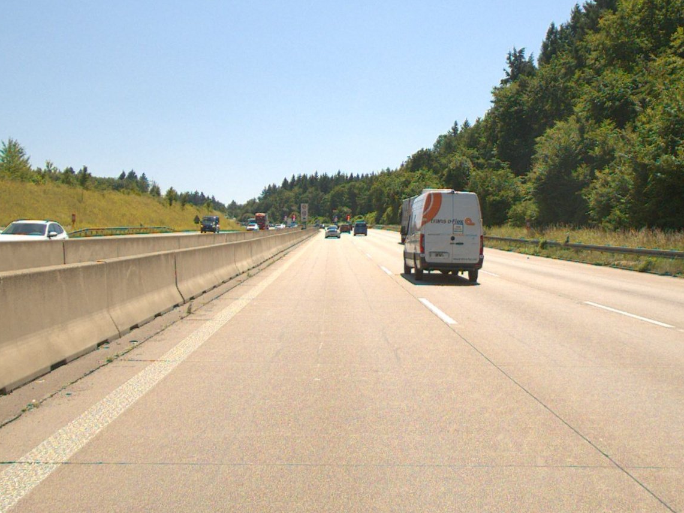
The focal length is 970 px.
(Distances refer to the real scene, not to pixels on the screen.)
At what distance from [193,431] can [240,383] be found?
2340mm

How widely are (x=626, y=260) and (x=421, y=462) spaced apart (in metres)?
38.3

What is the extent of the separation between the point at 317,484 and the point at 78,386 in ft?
14.8

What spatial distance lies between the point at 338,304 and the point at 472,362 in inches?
344

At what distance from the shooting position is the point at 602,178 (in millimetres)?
65945

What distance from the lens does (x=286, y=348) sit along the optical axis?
1315 cm

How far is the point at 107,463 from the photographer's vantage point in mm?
6601

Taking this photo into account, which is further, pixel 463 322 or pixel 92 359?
pixel 463 322

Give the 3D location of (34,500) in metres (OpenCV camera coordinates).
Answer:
(-1.78, 1.35, 5.73)

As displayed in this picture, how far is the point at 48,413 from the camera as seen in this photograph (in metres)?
8.42

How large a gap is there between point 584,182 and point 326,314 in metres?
57.1

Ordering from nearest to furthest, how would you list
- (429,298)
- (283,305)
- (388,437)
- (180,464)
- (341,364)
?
(180,464)
(388,437)
(341,364)
(283,305)
(429,298)

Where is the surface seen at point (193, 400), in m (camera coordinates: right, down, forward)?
(-1.38, 1.28, 9.16)

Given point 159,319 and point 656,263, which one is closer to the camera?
point 159,319

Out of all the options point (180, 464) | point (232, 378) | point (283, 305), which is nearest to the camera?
point (180, 464)

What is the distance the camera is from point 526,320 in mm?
17683

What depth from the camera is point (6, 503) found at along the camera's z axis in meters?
5.64

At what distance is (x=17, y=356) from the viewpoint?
9519 millimetres

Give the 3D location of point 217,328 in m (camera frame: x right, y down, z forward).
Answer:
(-1.98, 1.10, 15.58)

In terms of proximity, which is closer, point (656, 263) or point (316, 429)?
point (316, 429)

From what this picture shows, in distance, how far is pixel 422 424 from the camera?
316 inches

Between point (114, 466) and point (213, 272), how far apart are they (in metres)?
18.8

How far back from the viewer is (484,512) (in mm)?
5541
